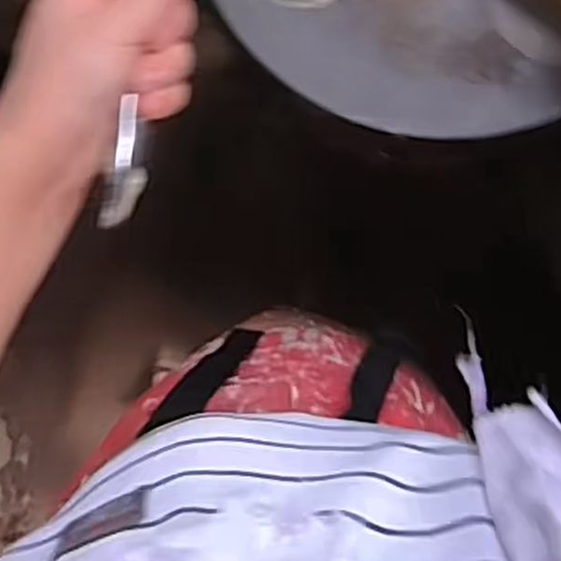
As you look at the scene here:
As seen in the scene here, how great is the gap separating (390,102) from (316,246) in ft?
2.868

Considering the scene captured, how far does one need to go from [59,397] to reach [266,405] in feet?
3.415

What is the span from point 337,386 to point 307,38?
251mm

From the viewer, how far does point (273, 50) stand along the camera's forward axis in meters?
0.504

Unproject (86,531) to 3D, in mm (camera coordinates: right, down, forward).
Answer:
(-64, 82, 284)

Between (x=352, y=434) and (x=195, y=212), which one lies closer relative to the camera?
(x=352, y=434)

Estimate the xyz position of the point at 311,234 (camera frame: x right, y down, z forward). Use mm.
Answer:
(63, -92, 1372)

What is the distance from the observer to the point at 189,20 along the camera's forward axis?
347 millimetres

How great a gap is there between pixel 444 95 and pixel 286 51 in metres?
0.118

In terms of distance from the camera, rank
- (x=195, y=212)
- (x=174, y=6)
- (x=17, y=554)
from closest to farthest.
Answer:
(x=17, y=554) → (x=174, y=6) → (x=195, y=212)

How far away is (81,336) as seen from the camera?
1473 millimetres

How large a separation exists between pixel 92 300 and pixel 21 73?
1.169 meters

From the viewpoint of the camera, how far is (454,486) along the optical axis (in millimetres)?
308

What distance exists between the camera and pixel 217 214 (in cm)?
142.2

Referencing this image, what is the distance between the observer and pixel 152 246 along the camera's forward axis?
1.439 metres

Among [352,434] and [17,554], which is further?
[352,434]

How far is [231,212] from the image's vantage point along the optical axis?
141.8cm

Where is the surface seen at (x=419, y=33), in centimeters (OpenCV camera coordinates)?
(9.7, -17.3, 48.0)

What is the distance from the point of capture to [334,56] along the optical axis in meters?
0.501

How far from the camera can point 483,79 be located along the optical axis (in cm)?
47.3

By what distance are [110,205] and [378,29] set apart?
25.0 cm

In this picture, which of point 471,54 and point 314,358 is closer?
point 471,54

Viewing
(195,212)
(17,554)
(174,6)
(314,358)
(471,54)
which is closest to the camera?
(17,554)
